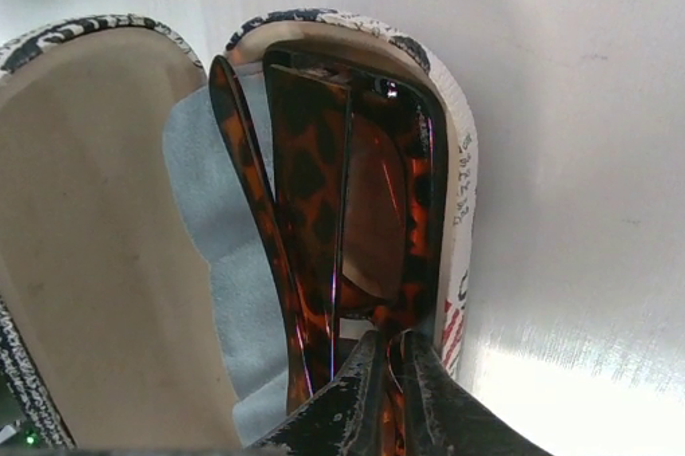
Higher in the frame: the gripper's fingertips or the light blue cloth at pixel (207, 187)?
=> The light blue cloth at pixel (207, 187)
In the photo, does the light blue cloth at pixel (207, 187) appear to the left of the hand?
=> Yep
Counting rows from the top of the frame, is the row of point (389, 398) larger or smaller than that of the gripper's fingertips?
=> Larger
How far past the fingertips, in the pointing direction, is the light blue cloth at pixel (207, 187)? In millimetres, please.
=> About 17 mm
